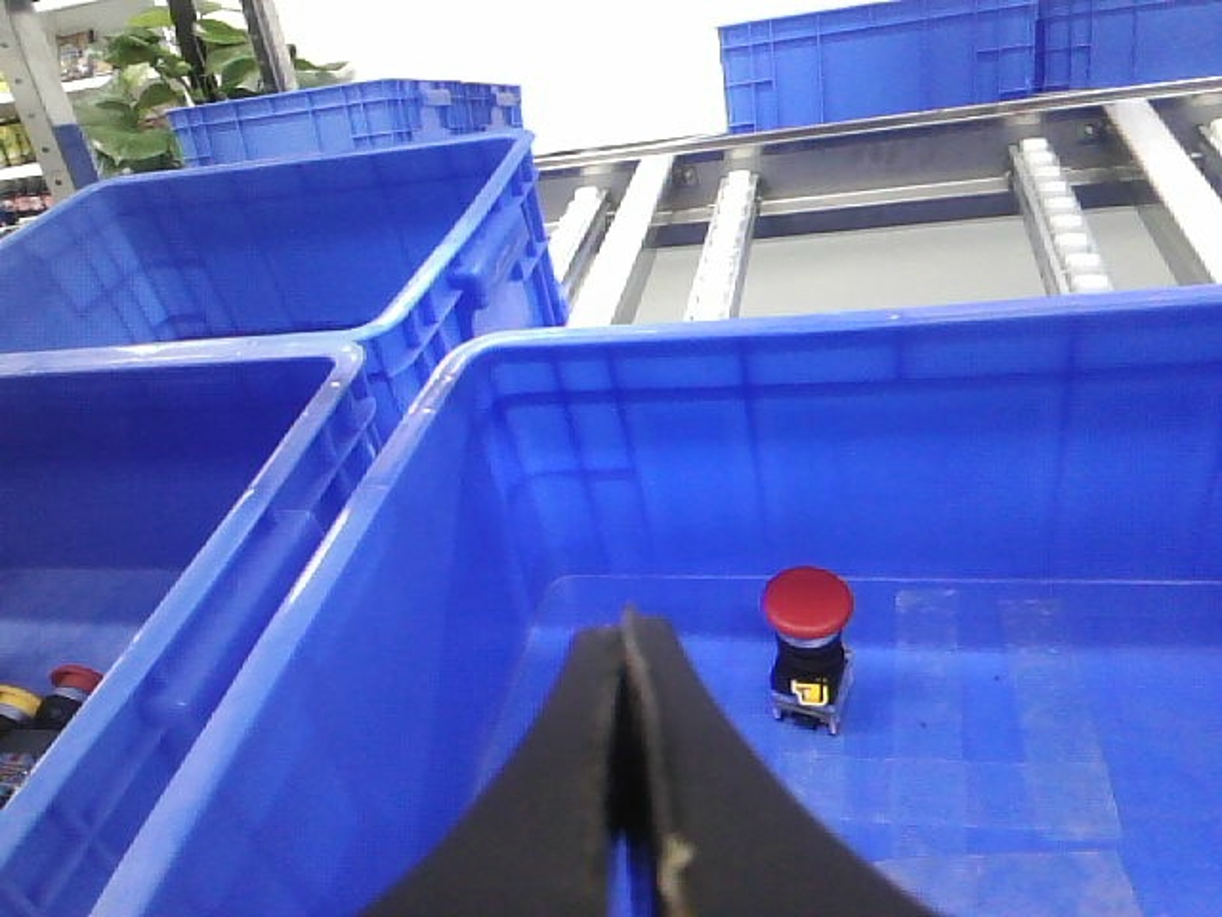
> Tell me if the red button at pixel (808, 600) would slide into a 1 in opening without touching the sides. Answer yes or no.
No.
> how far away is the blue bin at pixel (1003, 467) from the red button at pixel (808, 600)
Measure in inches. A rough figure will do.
That's roughly 5 in.
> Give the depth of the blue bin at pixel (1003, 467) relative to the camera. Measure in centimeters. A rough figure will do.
Depth: 45 cm.
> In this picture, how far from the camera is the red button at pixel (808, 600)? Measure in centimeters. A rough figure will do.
The camera is 41 cm from the red button at pixel (808, 600).
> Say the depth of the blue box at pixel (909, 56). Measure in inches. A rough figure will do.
It's 54 in away.
